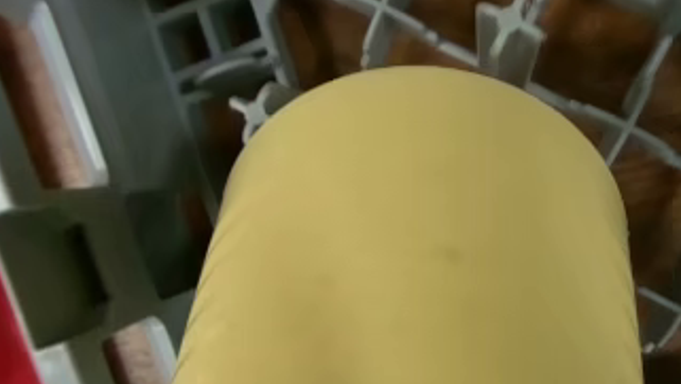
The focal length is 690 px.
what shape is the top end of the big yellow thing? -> rounded, like a dome
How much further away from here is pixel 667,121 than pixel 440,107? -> 4.5 inches behind.
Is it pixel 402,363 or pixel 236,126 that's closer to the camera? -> Should be pixel 402,363.
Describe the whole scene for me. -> A smooth yellow object with a rounded end fills the middle and bottom of the view. Behind it is a grey plastic rack or lattice with open gaps, and a brown surface shows through. There's a bit of red at the lower left edge.
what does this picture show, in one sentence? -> A close-up of a rounded yellow object in front of a grey plastic grid-like structure, with brown visible through the openings.
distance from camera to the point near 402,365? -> Close to 2.7 inches.
